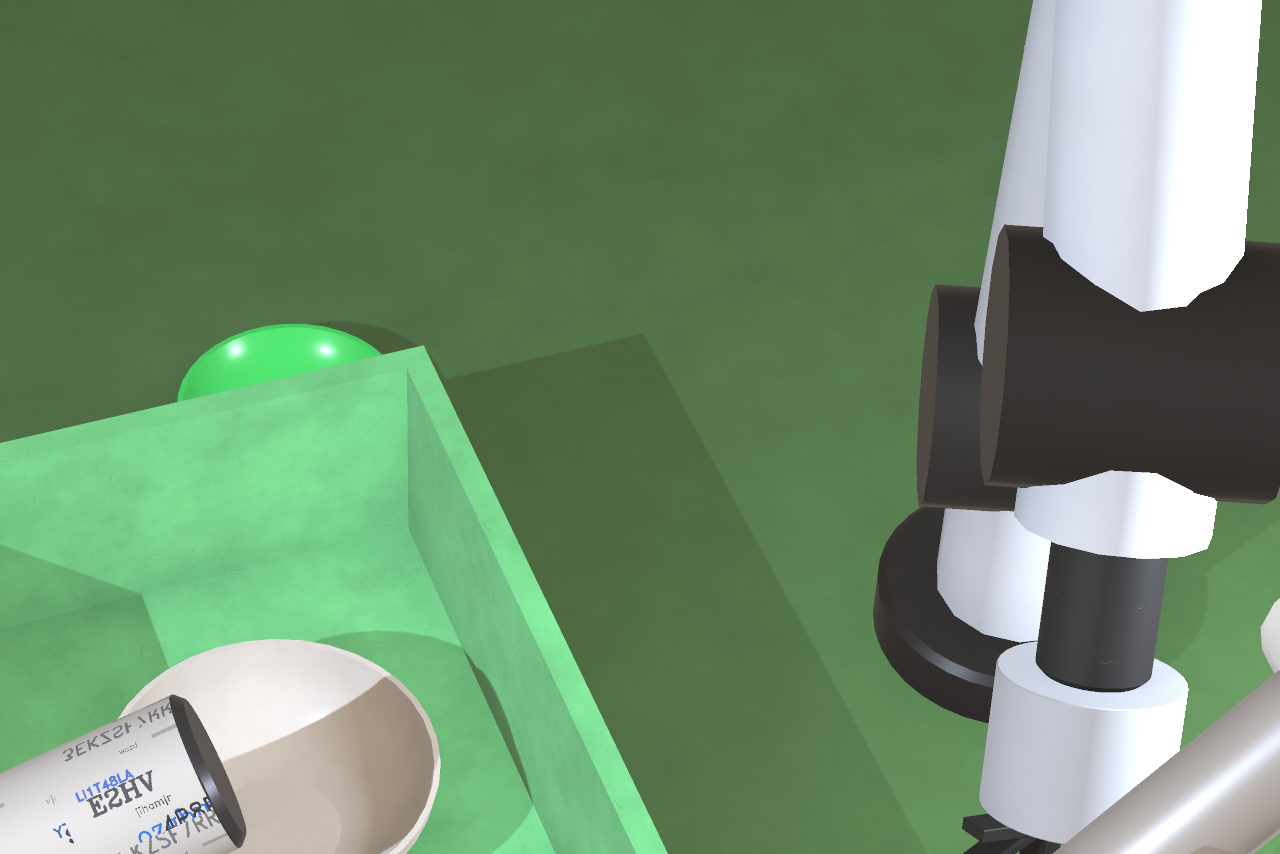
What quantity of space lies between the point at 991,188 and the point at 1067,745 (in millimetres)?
655

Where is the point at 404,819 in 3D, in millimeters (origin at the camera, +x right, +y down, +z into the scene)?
(-112, 187, 1658)

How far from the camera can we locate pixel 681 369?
191.8 centimetres

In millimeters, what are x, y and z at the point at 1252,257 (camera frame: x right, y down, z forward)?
(247, -68, 1404)

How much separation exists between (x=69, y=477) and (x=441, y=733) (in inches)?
8.74

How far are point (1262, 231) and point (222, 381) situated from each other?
609 mm

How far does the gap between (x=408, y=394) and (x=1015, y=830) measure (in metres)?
0.435

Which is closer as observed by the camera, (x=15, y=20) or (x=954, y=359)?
(x=954, y=359)

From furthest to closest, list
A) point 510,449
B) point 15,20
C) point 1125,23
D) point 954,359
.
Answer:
1. point 15,20
2. point 510,449
3. point 954,359
4. point 1125,23

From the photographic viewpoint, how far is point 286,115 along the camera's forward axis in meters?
2.056

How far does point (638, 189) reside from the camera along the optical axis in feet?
6.634

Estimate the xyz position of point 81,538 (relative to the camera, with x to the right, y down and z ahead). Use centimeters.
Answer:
(-27.9, 5.6, 173.7)

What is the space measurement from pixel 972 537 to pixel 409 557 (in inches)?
11.81

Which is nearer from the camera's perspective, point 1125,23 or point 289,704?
point 1125,23

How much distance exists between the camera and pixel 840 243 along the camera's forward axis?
1.996 meters

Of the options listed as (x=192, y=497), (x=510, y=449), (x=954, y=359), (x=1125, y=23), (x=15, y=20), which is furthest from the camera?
(x=15, y=20)

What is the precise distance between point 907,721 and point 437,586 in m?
0.250

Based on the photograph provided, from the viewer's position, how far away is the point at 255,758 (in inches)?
66.92

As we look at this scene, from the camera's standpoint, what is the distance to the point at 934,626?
1.744 metres

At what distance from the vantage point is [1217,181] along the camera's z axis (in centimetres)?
137.7

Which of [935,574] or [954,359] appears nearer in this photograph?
[954,359]

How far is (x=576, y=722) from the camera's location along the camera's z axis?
1.580 metres

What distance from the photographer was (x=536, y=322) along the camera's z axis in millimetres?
1939
